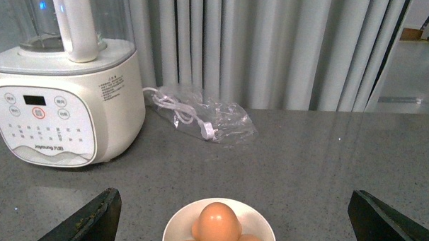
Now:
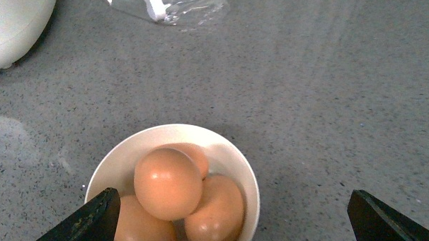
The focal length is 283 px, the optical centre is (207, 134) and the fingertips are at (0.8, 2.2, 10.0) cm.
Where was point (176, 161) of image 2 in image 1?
[225, 210]
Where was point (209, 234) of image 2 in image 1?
out of view
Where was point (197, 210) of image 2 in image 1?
out of view
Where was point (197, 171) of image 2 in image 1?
[237, 221]
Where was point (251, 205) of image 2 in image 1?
out of view
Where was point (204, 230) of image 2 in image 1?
out of view
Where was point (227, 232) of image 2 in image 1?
out of view
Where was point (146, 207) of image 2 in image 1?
out of view
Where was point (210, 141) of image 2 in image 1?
[243, 211]
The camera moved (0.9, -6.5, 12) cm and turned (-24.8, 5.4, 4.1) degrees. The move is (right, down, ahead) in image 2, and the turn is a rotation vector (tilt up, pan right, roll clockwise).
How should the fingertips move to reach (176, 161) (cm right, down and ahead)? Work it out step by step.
In image 1: (225, 210)
Lens distortion: small
Without the rotation = (225, 210) rotated by (24.8, -5.4, -4.1) degrees = (199, 85)
Shift in y = 85 - 161 = -76 px
Pixels from centre = 85 - 134 = -49 px
Depth = (focal length * move down - pixels from centre * move ahead) / shift = (283 * (-6.5) - (-49) * 12) / (-76) = (-1839.5 - (-588)) / (-76) = -1251.5 / (-76) = 16.5 cm
Right of the camera = (x - centre x) * depth / focal length = (176 - 207) * 16.5 / 283 = -1.8 cm
Down from the camera = (y - centre y) * depth / focal length = (161 - 134) * 16.5 / 283 = 1.6 cm
From the fingertips = (right, down, depth) - fingertips = (-1.8, 1.6, 16.5) - (0.8, 2.2, 10.0) = (-2.6, -0.6, 6.5) cm
Is that point where the fingertips would close? no
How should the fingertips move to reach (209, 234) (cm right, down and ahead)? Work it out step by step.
In image 1: out of view, so can't triangulate
Depth ≈ 18.1 cm
Right of the camera = (x - centre x) * depth / focal length = (209 - 207) * 18.1 / 283 = 0.1 cm
Down from the camera = (y - centre y) * depth / focal length = (234 - 134) * 18.1 / 283 = 6.4 cm
From the fingertips = (right, down, depth) - fingertips = (0.1, 6.4, 18.1) - (0.8, 2.2, 10.0) = (-0.7, 4.2, 8.1) cm
Is that point where the fingertips would close? no
